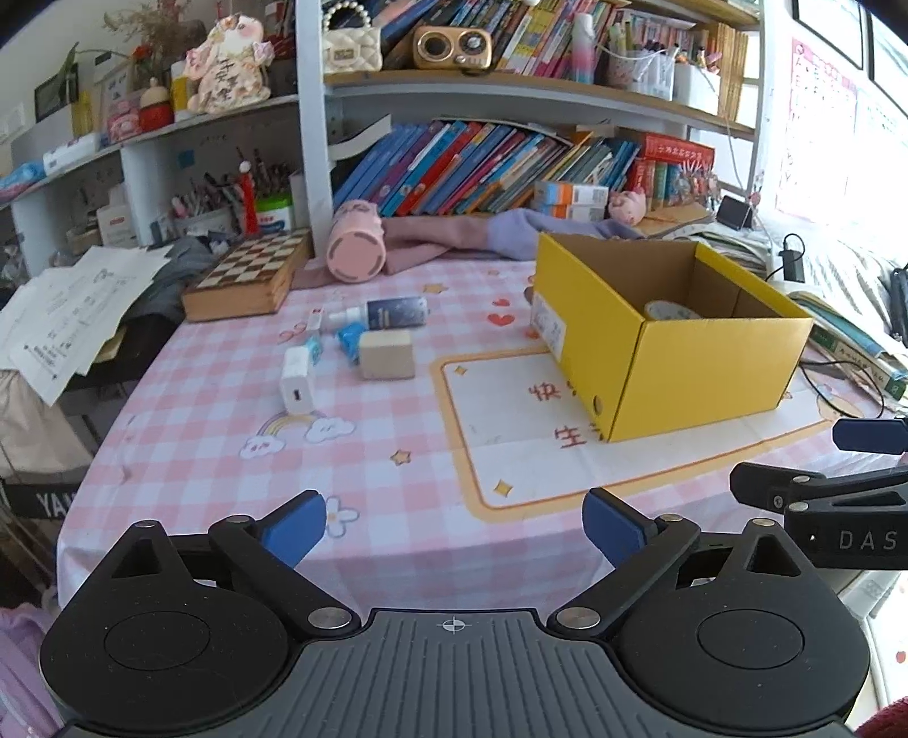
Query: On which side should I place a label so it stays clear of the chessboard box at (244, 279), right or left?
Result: Right.
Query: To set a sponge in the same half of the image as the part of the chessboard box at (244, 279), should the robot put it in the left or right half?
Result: Left.
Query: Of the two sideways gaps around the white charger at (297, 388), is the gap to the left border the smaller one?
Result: Yes.
